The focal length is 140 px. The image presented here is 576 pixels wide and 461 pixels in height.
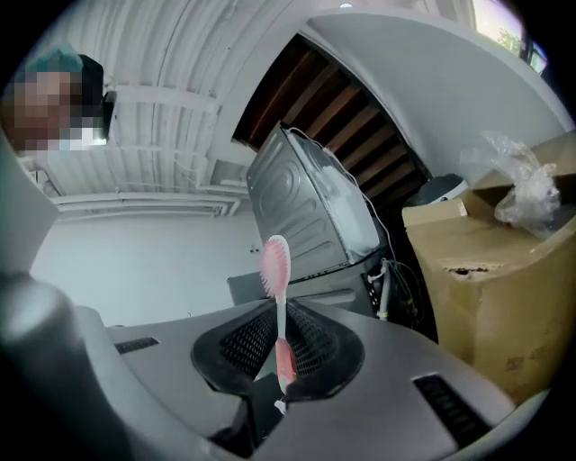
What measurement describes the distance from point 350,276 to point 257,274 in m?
1.773

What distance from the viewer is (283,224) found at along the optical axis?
67.3cm

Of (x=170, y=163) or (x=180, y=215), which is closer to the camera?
(x=170, y=163)

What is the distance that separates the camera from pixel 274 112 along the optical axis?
3.700 ft

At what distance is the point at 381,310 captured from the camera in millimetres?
347

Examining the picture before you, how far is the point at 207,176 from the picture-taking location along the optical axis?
5.129 feet

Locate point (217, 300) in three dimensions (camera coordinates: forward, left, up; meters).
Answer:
(1.603, 0.946, -0.955)

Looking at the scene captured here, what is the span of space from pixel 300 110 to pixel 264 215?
1.131 metres

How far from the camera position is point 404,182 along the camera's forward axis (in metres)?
1.412

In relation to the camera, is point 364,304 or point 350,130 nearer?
point 364,304

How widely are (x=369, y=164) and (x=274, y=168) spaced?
135.7cm

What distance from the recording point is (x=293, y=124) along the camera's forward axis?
1.195m

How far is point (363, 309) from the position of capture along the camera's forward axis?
14.89 inches

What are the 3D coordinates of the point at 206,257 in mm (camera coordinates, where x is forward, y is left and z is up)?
(1795, 1177, -413)

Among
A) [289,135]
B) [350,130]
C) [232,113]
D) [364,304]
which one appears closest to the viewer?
[364,304]

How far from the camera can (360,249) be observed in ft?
1.516

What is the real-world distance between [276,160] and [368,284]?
71.3 cm
